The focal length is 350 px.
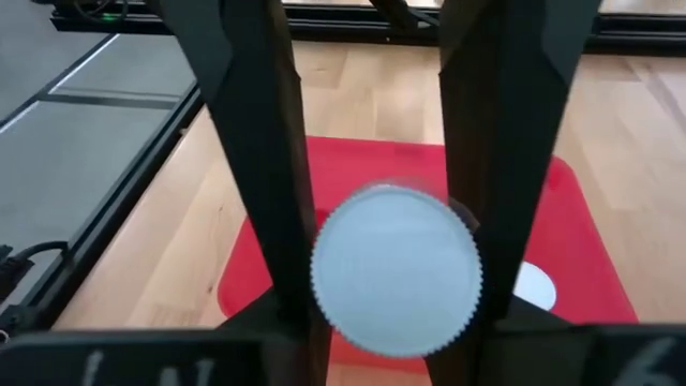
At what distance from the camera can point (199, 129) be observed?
14.00 inches

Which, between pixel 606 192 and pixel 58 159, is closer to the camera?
pixel 606 192

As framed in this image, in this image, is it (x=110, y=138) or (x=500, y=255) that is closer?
(x=500, y=255)

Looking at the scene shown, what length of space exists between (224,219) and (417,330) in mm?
247

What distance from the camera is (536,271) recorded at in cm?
16.8

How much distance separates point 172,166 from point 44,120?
1.927 meters

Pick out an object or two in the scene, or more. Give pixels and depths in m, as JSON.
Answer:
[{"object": "white cap", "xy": [397, 268], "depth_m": 0.053}]

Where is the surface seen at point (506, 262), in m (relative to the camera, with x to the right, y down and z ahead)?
(0.028, 0.012, 0.058)

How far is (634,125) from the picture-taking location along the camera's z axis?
13.54 inches

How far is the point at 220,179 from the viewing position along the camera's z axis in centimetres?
30.5

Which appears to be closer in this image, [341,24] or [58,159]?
[341,24]

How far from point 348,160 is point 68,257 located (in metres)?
0.218

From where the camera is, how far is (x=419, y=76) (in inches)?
16.33

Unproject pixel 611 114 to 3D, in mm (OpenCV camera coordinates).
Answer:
(283, -81, 357)

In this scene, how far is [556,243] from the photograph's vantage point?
0.181 m

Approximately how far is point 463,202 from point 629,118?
40.3 cm

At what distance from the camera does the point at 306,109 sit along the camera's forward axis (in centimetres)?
37.4

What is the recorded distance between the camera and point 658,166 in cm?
30.4
